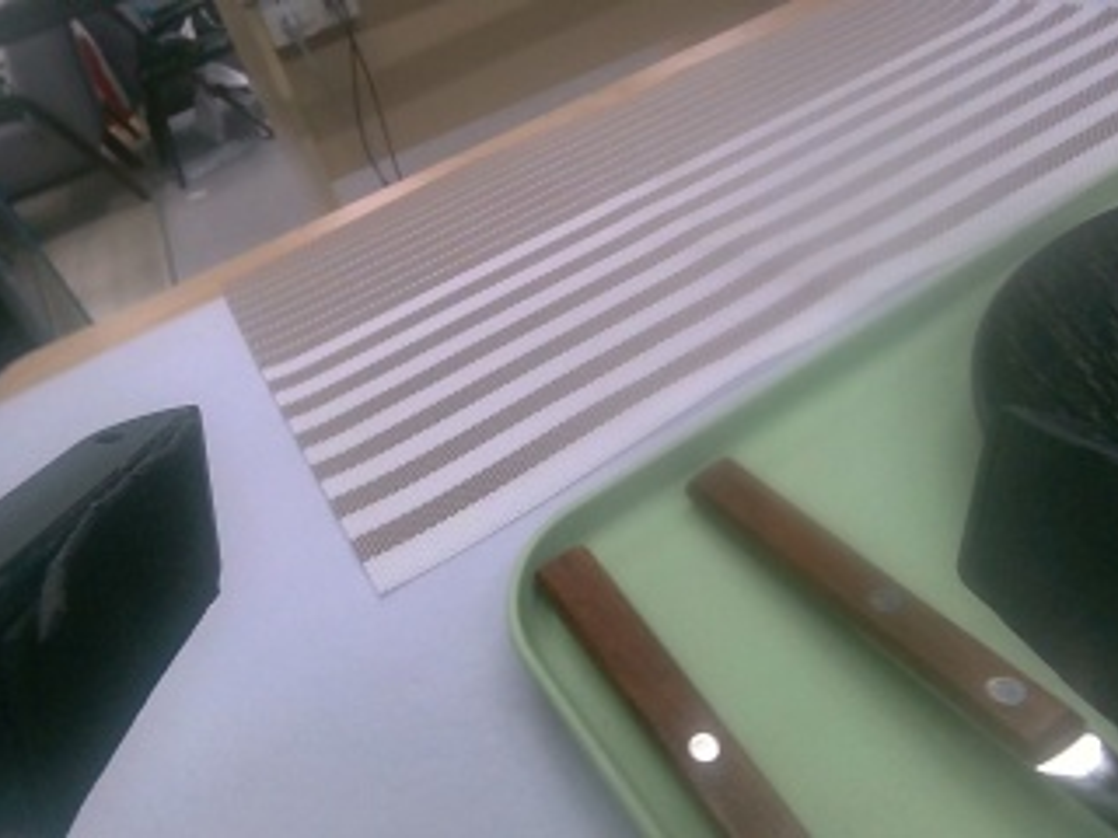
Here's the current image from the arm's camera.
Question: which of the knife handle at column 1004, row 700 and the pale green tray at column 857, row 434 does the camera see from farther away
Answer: The pale green tray is the more distant one.

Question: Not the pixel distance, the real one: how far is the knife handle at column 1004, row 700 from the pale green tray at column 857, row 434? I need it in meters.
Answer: Around 0.088 meters.

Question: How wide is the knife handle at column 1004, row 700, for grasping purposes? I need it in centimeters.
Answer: Probably around 1.3 centimeters.

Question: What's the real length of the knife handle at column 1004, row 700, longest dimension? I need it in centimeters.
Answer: Maybe 9.4 centimeters.

